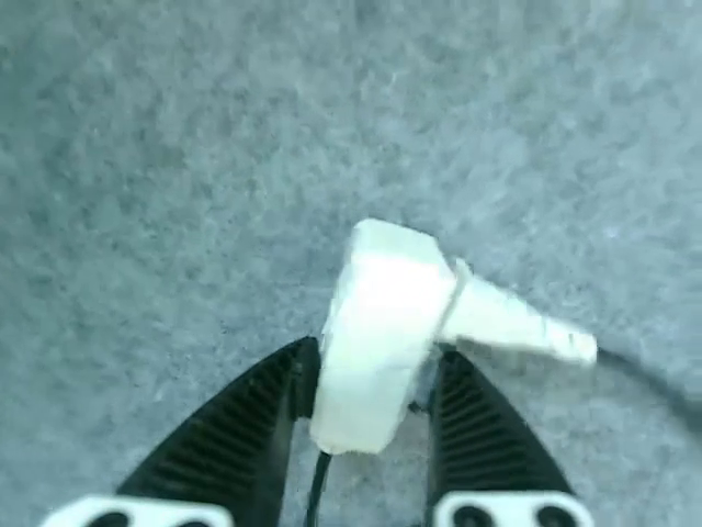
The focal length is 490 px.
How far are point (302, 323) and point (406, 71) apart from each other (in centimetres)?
7.1

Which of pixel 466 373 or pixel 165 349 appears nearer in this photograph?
pixel 466 373

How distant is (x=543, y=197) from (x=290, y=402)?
7.7 centimetres

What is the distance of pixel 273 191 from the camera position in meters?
0.129

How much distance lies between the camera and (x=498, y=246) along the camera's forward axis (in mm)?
126

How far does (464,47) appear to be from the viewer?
0.372 feet

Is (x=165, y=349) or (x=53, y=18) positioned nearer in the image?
(x=53, y=18)

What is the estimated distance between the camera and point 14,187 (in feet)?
0.450

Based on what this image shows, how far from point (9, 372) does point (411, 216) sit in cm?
13.7

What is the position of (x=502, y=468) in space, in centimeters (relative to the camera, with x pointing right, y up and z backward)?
(2.4, -3.5, -8.6)

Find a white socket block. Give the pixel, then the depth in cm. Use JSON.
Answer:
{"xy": [378, 340], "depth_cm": 11.0}

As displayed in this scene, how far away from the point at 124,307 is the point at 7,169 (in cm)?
4.9

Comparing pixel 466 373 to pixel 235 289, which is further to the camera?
pixel 235 289

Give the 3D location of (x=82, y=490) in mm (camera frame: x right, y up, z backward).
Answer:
(-95, -76, -167)

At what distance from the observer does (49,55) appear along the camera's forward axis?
12.5 centimetres

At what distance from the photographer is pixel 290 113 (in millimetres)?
122

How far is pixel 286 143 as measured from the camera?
0.408 ft

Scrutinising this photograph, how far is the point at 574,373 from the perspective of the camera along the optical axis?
134 millimetres
